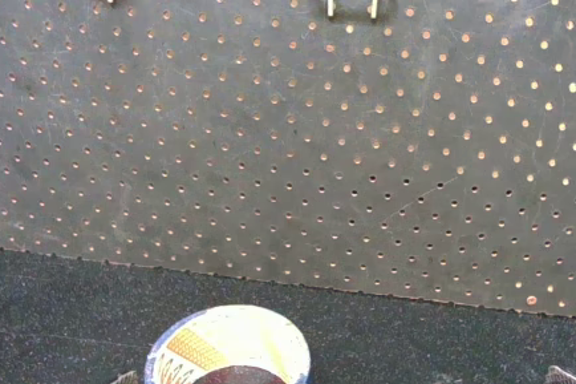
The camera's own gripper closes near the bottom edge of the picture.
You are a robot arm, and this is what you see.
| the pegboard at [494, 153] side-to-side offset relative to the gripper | Right 105mm |
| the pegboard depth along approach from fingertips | 237mm |
